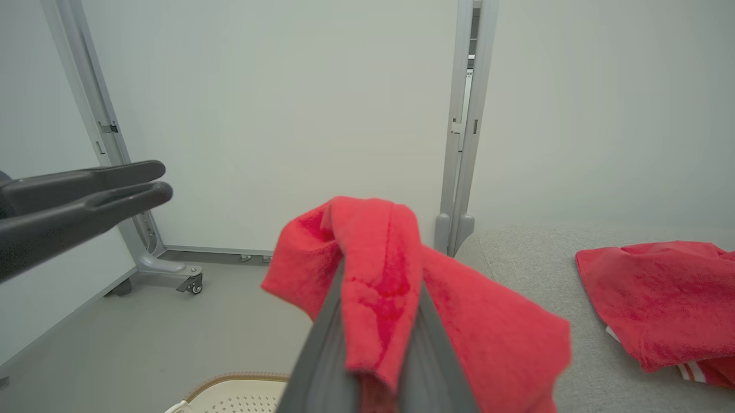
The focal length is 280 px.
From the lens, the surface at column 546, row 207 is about thirty inches away.
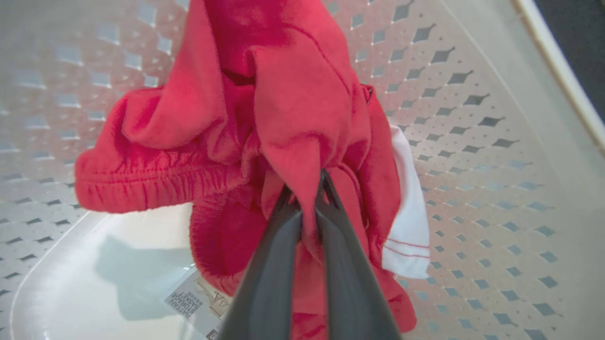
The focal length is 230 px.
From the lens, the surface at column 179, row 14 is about three inches away.
